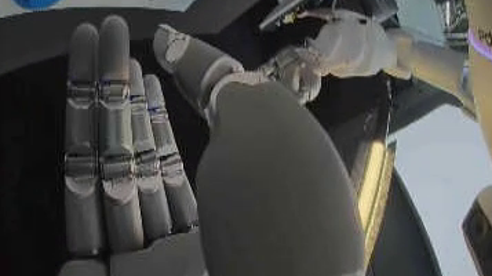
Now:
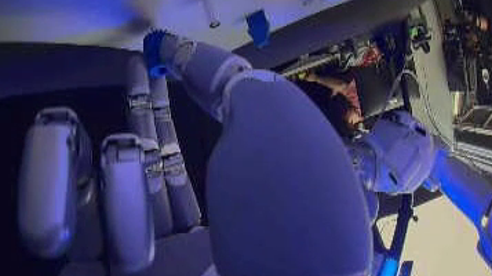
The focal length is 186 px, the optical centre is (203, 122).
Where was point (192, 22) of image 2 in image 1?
out of view
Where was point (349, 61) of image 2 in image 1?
out of view
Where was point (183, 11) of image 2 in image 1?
out of view
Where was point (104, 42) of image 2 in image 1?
[122, 4]
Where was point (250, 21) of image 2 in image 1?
out of view
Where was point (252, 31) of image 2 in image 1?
out of view
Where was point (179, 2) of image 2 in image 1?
out of view
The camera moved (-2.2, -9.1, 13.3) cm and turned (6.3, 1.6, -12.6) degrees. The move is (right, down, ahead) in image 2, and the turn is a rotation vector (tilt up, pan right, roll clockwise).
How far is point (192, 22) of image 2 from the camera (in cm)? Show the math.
In image 1: out of view, so can't triangulate
Estimated depth ≈ 14.7 cm
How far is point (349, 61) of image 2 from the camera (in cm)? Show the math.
In image 1: out of view, so can't triangulate
Estimated depth ≈ 108.2 cm
